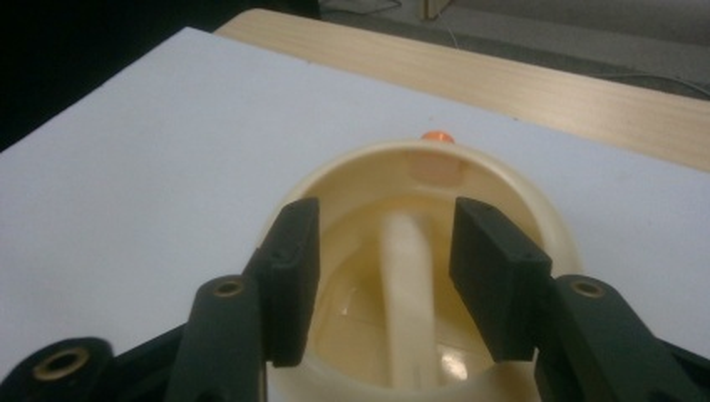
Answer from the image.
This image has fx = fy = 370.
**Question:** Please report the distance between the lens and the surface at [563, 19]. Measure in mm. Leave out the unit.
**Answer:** 1465

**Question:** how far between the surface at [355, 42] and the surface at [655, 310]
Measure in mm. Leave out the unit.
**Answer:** 351

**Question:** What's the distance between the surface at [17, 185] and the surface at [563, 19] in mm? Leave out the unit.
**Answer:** 1774

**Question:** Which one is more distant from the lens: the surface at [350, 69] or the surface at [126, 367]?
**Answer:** surface at [350, 69]

